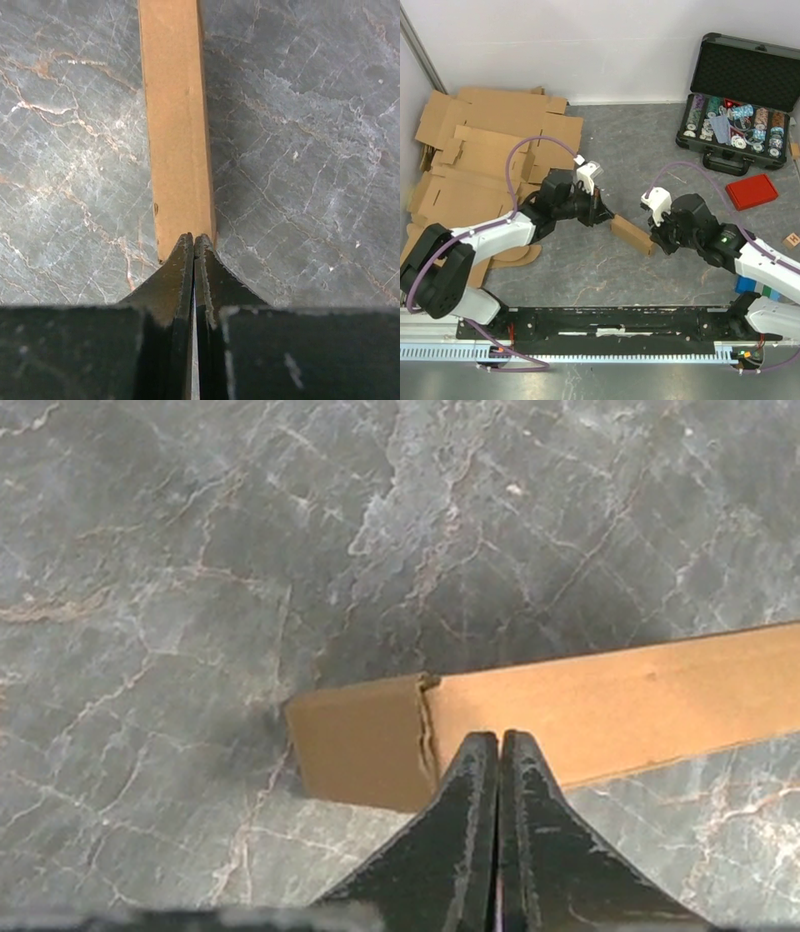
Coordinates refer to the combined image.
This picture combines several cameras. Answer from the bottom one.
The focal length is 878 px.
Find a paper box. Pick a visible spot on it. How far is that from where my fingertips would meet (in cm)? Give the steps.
Where the fingertips would meet: at (498, 753), depth ≈ 14.9 cm
Paper box: at (610, 712), depth ≈ 18.2 cm
Ahead = object depth − fingertip depth = 18.2 − 14.9 = 3.3 cm
Right of the fingertips ≈ 2.3 cm
Down from the fingertips ≈ -0.4 cm
Distance = √(ahead² + right² + down²) = √(3.3² + 2.3² + (-0.4)²) = 4.0 cm
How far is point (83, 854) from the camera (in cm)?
20.5
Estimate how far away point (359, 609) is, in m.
0.25
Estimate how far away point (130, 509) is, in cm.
22.1
